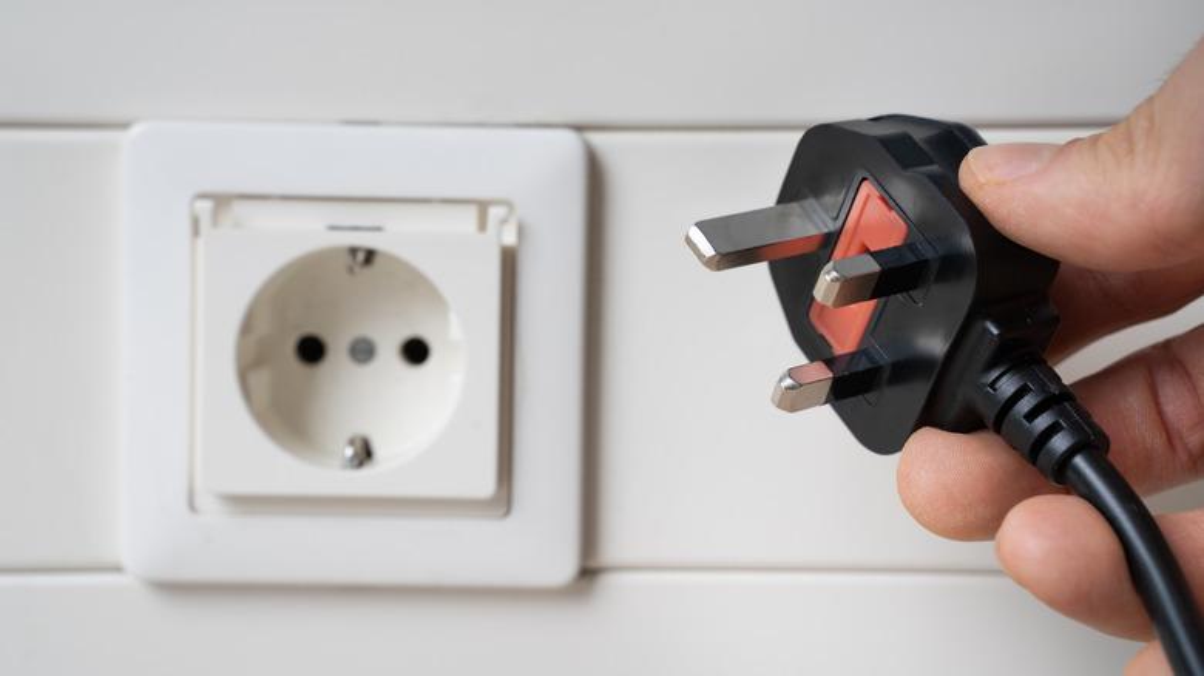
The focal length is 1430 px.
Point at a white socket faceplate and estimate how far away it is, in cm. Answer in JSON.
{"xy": [290, 415], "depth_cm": 24.2}
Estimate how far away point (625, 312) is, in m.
0.236
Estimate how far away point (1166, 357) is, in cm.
22.8
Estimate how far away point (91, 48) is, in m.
0.228
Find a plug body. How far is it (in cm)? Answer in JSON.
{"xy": [888, 277], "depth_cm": 18.3}
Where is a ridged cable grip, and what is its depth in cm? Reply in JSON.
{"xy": [1038, 415], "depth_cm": 18.3}
